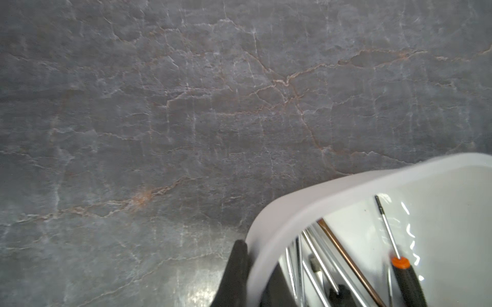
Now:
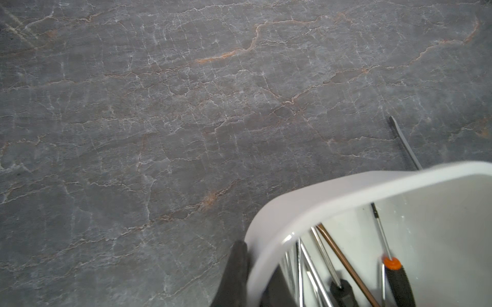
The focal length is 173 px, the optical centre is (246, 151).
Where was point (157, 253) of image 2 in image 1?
[61, 254]
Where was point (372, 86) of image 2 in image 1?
[408, 81]
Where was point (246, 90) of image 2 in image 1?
[224, 53]
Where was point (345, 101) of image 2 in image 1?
[362, 97]
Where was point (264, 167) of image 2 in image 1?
[226, 168]
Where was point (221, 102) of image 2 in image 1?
[184, 64]
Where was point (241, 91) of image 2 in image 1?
[217, 53]
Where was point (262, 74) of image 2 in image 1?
[253, 31]
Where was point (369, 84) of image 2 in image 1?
[403, 78]
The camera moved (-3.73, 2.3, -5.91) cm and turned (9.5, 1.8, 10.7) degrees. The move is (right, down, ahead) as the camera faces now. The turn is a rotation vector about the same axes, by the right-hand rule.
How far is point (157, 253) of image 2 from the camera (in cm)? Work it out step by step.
In image 1: (61, 254)
Lens distortion: small, but non-square pixels can throw off triangulation
Depth by eye ≈ 16.8 cm
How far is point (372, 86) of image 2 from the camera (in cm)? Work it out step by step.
In image 1: (408, 81)
Lens distortion: small
Corrected for the turn = (408, 81) rotated by (-9.5, -1.8, -10.7) degrees = (377, 88)
Disparity in x = 377 - 372 = 5 px, too small to triangulate
Depth by eye ≈ 24.3 cm
